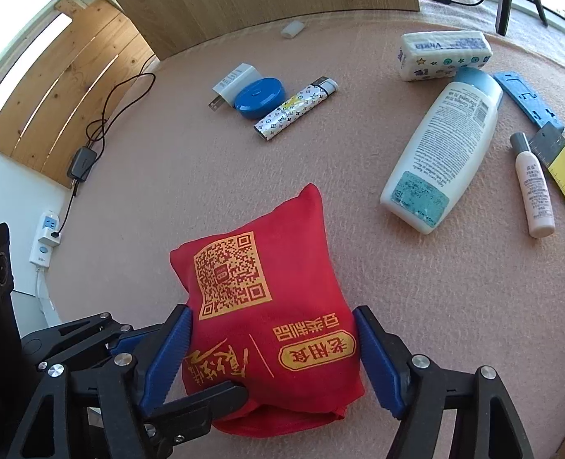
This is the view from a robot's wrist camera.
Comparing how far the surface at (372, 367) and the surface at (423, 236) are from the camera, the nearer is the surface at (372, 367).
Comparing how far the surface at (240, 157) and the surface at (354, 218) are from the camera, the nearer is the surface at (354, 218).
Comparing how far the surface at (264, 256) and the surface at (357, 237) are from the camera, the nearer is the surface at (264, 256).
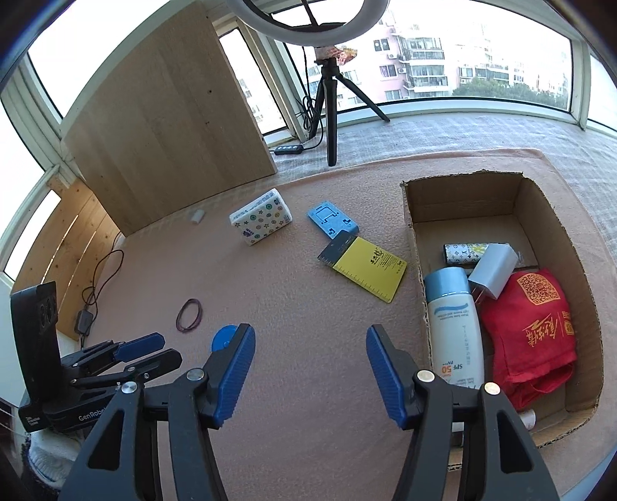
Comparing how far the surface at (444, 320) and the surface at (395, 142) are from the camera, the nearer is the surface at (444, 320).
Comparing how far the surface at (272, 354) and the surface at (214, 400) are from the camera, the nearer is the surface at (214, 400).
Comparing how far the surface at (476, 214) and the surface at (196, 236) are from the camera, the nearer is the surface at (476, 214).
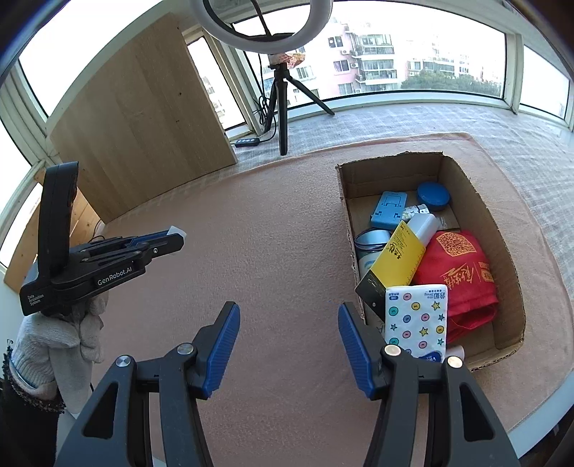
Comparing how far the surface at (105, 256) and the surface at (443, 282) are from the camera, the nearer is the surface at (105, 256).
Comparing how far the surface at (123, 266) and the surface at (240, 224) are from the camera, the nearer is the surface at (123, 266).
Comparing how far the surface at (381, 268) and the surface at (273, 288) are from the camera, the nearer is the surface at (381, 268).
